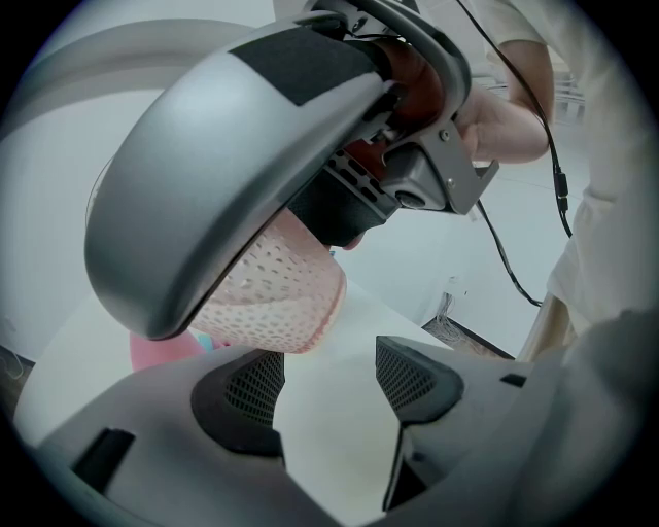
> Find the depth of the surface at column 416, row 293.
135.3 centimetres.
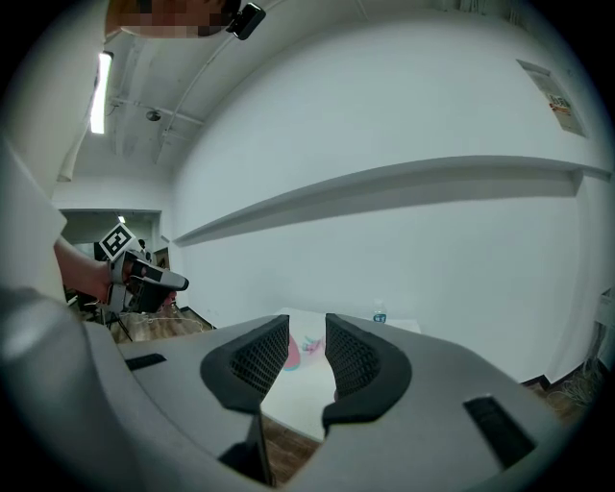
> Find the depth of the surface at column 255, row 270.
120.8 centimetres.
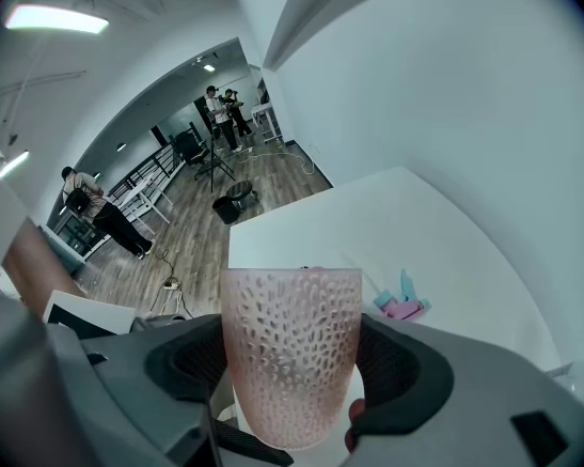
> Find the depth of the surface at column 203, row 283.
138.7 centimetres.
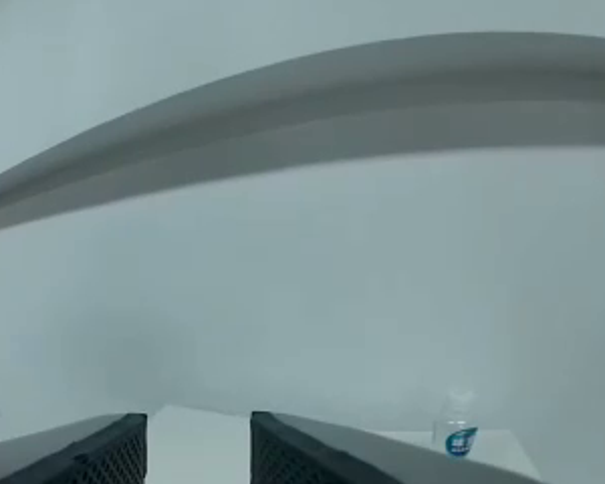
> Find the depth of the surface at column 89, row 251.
79.0 centimetres.
